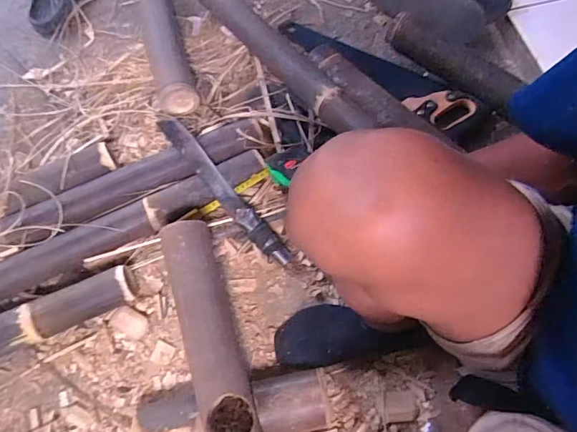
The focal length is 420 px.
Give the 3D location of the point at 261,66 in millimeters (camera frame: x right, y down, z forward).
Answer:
(-55, -304, 860)

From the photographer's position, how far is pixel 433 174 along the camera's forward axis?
244mm

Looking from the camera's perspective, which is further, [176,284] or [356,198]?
[176,284]

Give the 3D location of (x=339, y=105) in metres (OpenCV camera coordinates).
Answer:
(0.089, -0.193, 0.734)

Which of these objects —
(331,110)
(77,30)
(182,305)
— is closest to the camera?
(182,305)

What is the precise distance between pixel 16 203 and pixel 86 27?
17.52 inches

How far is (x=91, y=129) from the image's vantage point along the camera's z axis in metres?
0.82

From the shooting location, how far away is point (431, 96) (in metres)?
0.82

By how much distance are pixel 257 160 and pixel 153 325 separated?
0.33 metres

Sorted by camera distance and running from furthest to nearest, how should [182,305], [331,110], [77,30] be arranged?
[77,30]
[331,110]
[182,305]

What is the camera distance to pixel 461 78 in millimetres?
826

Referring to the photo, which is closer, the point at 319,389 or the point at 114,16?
the point at 319,389

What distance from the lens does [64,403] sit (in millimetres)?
647

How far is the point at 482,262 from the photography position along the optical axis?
0.940 feet

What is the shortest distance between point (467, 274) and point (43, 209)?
70.5 centimetres

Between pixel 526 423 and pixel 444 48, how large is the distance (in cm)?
72.1

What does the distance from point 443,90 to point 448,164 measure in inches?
25.30

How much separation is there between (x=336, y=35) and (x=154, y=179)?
1.669 feet

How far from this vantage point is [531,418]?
0.37 metres

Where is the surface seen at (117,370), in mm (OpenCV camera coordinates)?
(-271, 245, 667)

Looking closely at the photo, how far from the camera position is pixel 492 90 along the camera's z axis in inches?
31.21

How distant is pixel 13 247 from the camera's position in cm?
70.2

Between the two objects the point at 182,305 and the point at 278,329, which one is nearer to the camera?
the point at 182,305
